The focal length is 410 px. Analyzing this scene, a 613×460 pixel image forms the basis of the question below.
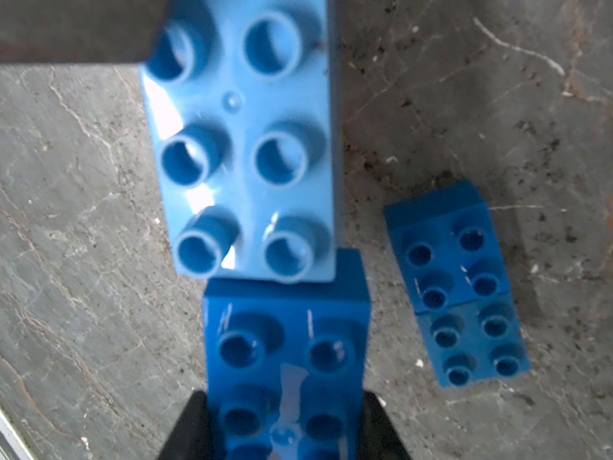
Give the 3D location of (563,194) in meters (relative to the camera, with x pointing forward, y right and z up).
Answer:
(0.142, 0.088, 0.012)

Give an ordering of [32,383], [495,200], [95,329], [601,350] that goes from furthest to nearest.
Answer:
[32,383] → [95,329] → [601,350] → [495,200]

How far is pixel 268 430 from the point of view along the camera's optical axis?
0.291 ft

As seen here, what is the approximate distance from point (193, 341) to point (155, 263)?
4.0 centimetres

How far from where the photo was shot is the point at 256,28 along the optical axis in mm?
59

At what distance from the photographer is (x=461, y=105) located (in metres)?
0.132

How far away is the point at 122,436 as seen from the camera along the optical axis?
0.744ft

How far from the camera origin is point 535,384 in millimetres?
179

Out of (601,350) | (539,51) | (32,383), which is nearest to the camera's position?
(539,51)

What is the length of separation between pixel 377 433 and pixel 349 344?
18 millimetres

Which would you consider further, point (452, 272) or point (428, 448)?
point (428, 448)

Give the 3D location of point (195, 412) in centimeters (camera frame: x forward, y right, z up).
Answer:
(8.9, -2.4, -3.5)

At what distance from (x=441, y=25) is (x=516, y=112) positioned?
0.120 ft

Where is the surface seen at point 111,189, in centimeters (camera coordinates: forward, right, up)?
(16.2, -8.0, 1.6)

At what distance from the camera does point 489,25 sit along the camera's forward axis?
12.1 centimetres

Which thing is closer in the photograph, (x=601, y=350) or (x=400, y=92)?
(x=400, y=92)

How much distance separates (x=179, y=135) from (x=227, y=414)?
0.053 meters

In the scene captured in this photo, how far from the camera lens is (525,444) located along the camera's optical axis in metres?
0.194

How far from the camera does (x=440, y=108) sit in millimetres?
134

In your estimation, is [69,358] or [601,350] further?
[69,358]

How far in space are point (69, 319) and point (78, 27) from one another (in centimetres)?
17.9

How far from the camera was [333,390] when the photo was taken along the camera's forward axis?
8.5 cm

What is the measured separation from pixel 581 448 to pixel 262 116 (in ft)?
0.673
